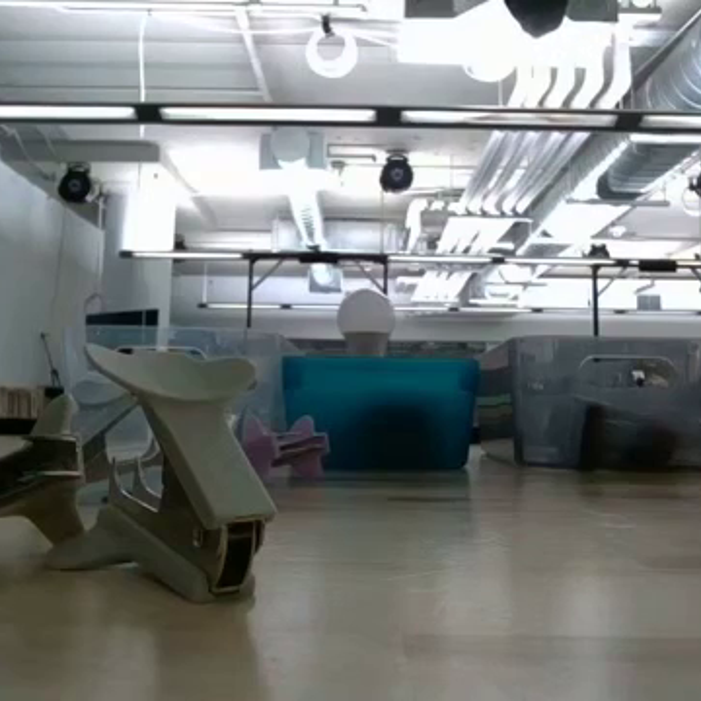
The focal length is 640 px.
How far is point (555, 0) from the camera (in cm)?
37.6
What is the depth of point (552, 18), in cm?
39.1
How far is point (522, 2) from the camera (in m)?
0.41
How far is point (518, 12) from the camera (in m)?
0.41
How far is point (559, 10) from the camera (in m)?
0.39
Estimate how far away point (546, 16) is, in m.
0.39
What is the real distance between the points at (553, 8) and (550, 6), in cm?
0.4
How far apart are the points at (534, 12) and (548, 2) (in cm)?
0.9
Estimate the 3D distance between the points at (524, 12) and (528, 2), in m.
0.006
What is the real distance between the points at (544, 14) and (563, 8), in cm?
1.6
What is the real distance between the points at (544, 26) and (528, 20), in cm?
1.1
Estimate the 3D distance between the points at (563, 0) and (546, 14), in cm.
1.2
